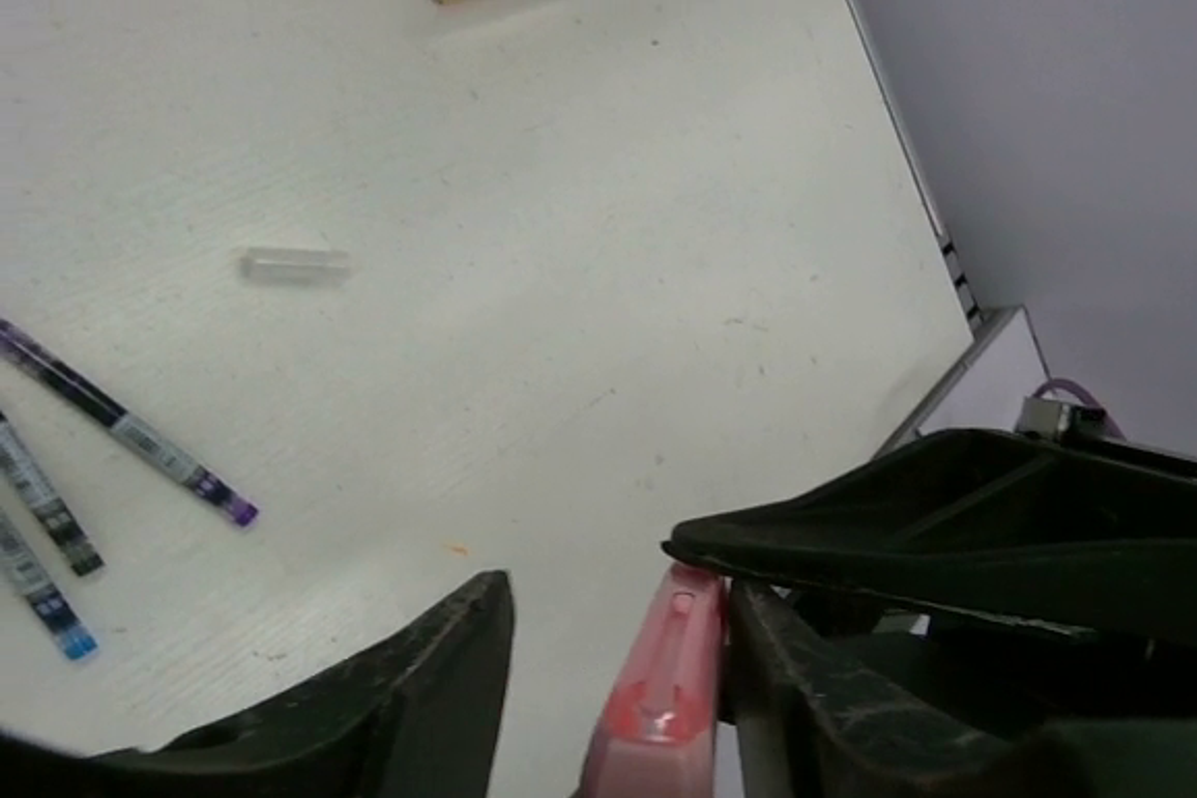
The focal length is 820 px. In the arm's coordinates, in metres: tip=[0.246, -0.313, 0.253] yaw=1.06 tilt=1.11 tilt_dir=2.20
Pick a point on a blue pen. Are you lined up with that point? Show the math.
Blue pen: at (38, 587)
Spot straight below the gripper: (618, 592)
Offset right in the picture ≈ -0.077 m
Offset up in the picture ≈ -0.005 m
Picture right, in the arm's axes = (cos(yaw), sin(yaw)) = (cos(1.06), sin(1.06)) = (0.489, 0.872)
Picture up, in the arm's axes = (-sin(yaw), cos(yaw)) = (-0.872, 0.489)
Move = offset right · picture right + offset up · picture up = -0.077 · (0.489, 0.872) + (-0.005) · (-0.872, 0.489) = (-0.033, -0.070) m
Goal = tip + move = (0.246, -0.313) + (-0.033, -0.070) = (0.213, -0.383) m
Distance to move = √((-0.033)² + (-0.070)²) = 0.077 m
Lined up (within 0.02 m)? 0.077 ≥ 0.02, so no
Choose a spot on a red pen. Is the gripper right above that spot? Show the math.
Red pen: at (647, 782)
Spot straight below the gripper: (618, 592)
Offset right in the picture ≈ -0.038 m, after correcting for the viewing angle (in raw pixels, the point is right of the landing spot)
Offset up in the picture ≈ -0.017 m
Picture right, in the arm's axes = (cos(yaw), sin(yaw)) = (cos(1.06), sin(1.06)) = (0.489, 0.872)
Picture up, in the arm's axes = (-sin(yaw), cos(yaw)) = (-0.872, 0.489)
Move = offset right · picture right + offset up · picture up = -0.038 · (0.489, 0.872) + (-0.017) · (-0.872, 0.489) = (-0.004, -0.041) m
Goal = tip + move = (0.246, -0.313) + (-0.004, -0.041) = (0.242, -0.354) m
Distance to move = √((-0.004)² + (-0.041)²) = 0.041 m
Lined up (within 0.02 m)? 0.041 ≥ 0.02, so no
